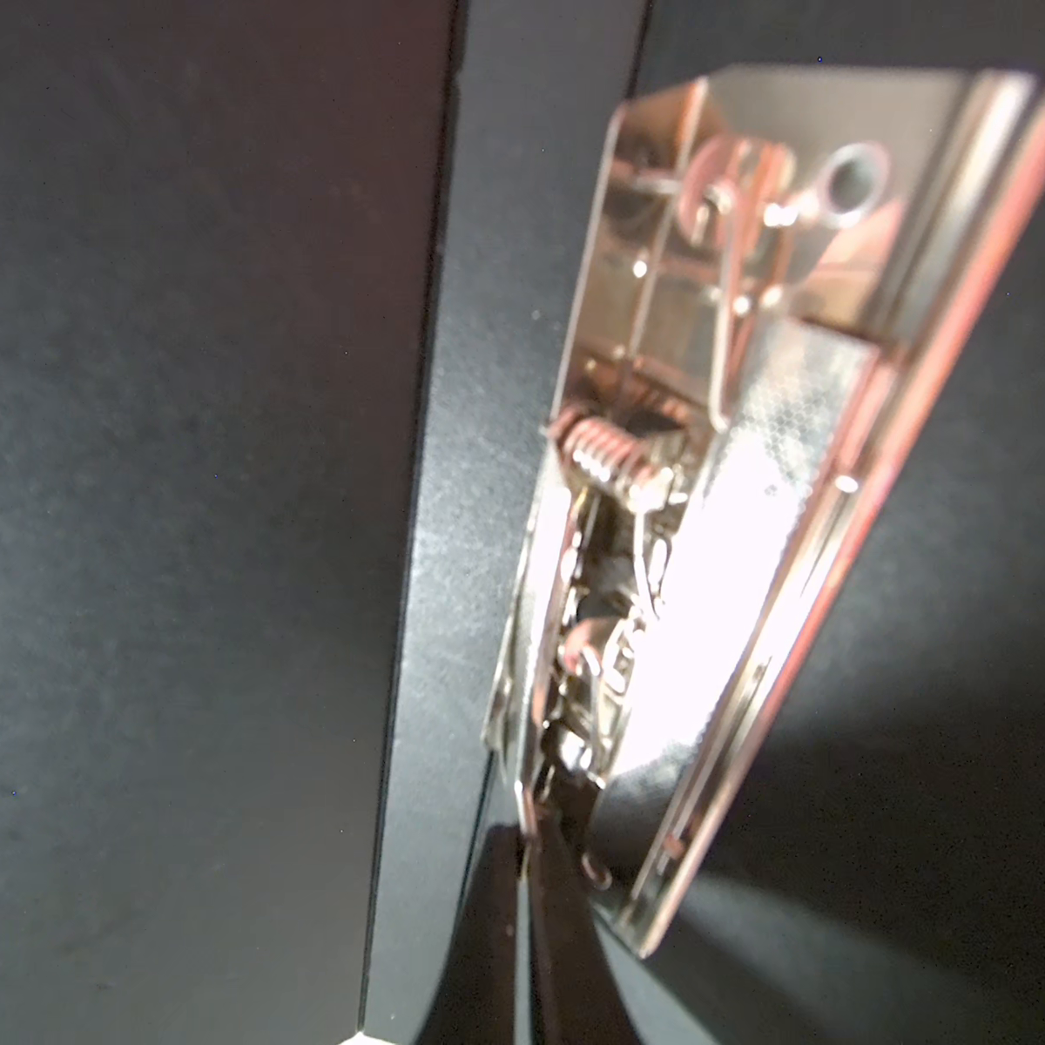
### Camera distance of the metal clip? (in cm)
Approx. 5.3 centimeters

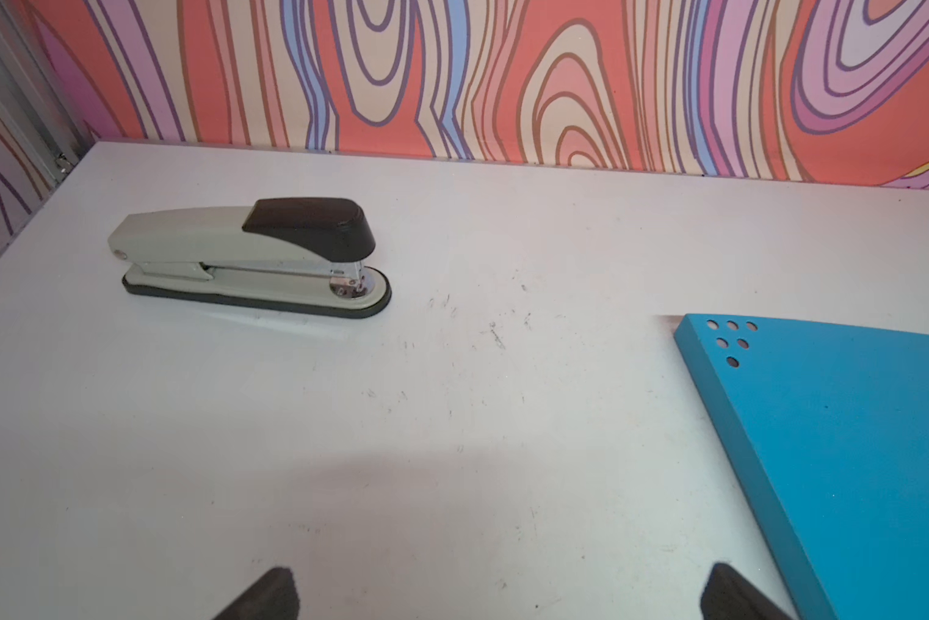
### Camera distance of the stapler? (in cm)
Approx. 23.5 centimeters

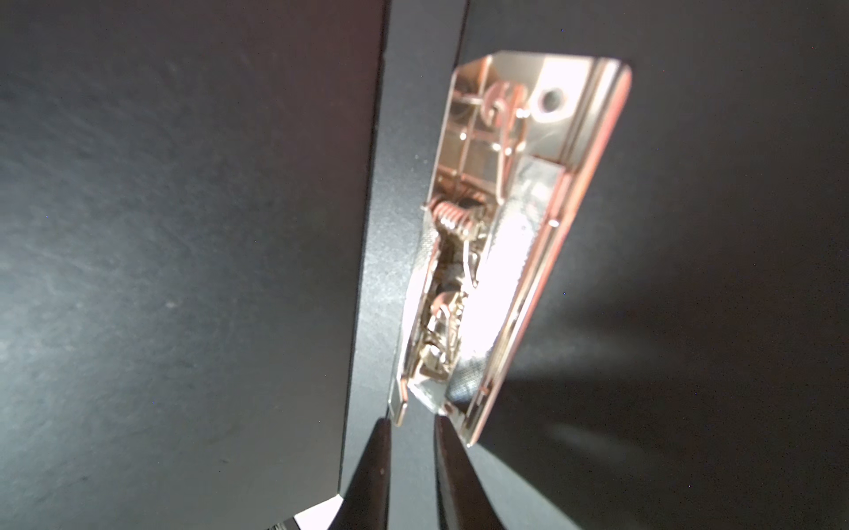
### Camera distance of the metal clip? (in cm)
Approx. 7.6 centimeters

